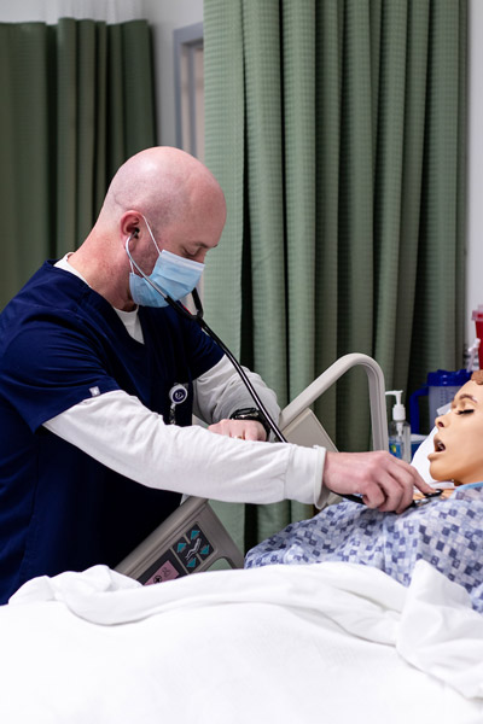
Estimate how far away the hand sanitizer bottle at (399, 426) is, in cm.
306.6
